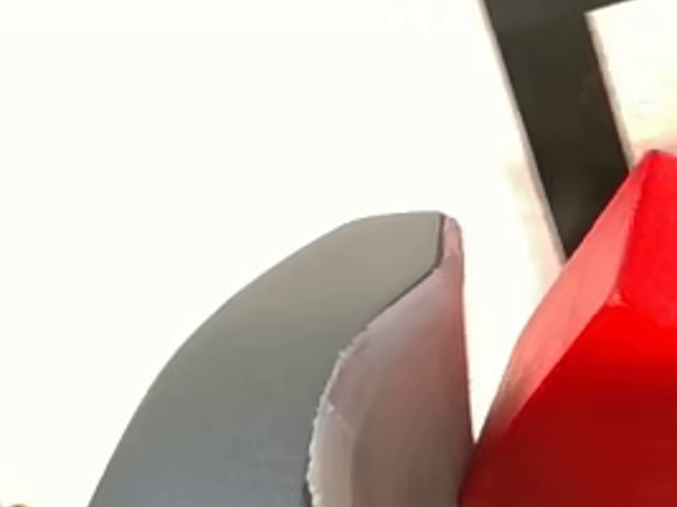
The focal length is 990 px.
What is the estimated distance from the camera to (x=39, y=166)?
220mm

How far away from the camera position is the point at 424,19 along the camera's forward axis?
0.18m

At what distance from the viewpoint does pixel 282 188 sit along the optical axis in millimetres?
204

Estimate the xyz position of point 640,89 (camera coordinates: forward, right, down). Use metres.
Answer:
(0.172, 0.053, -0.029)

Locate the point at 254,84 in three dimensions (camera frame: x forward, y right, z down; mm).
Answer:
(195, -15, -32)

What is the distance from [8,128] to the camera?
218 mm

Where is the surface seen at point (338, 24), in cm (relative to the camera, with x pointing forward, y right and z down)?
(18.4, 0.1, -4.1)

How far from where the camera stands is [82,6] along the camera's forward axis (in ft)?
0.65

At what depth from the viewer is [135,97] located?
0.20 metres

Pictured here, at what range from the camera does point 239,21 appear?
19.0 centimetres

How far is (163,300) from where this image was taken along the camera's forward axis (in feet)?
0.74

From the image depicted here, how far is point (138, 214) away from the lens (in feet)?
0.71
